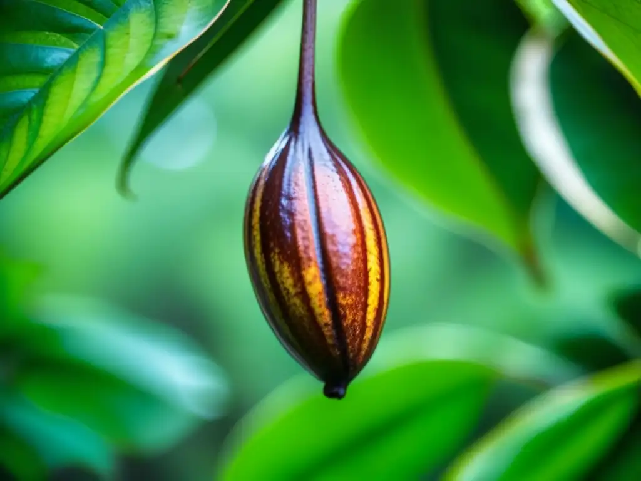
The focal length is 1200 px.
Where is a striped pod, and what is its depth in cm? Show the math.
Position in the image: (317, 256)
Opposite edges: (294, 123), (342, 396)
Span in the image = √((342 − 294)² + (396 − 123)²) = 277 px
Physical span ≈ 15.0 cm
Distance from the camera = focal length × physical span / span in the image = 1200 × 15.0 / 277 = 65.0 cm
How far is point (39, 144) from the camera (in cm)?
62.0
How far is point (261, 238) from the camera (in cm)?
64.6
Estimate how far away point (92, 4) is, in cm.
65.2
